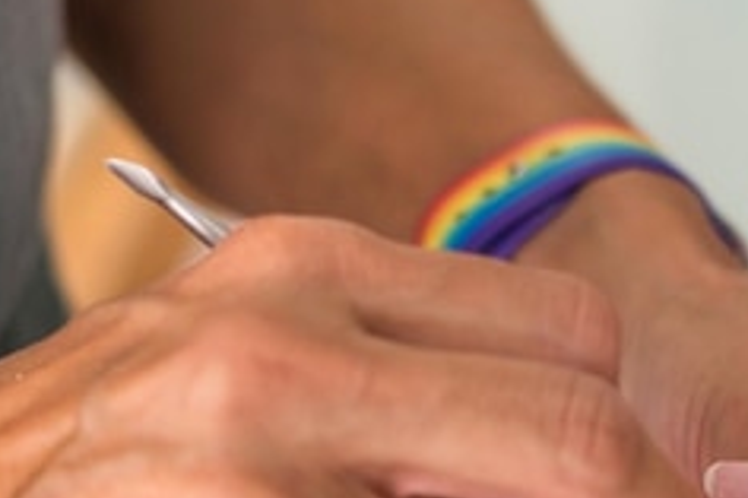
What depth does the camera see the rainbow pride bracelet seen at (543, 188) at? Round it. Answer: 67 cm
Hey, which is nearer the camera, point (534, 394) or point (572, 160)? Answer: Point (534, 394)
How far is it from point (572, 160) over to point (410, 436)? Round it. Answer: 19 cm
What distance separates point (410, 436) from the camera? Round it. Answer: 49 cm
Compute the depth of point (290, 385) in camera coordinates. Round it. Answer: 49 cm
Please determine how far apart point (290, 385) and the rainbow pride bracelet seen at (543, 188) are. Round it. Answer: 19 cm
